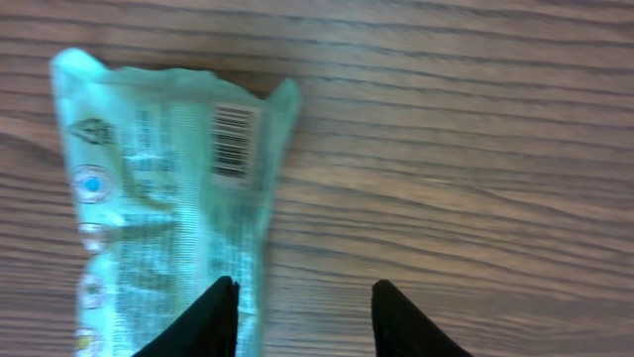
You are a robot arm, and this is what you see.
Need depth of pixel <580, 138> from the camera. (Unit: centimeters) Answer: Approx. 15 cm
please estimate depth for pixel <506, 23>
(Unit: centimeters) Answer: Approx. 14 cm
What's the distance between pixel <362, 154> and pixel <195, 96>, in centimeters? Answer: Approx. 7 cm
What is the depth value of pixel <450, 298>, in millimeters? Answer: Approx. 166 mm
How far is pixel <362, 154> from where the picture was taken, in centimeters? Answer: Approx. 14 cm
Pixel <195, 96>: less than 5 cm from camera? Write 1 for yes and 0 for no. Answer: 0
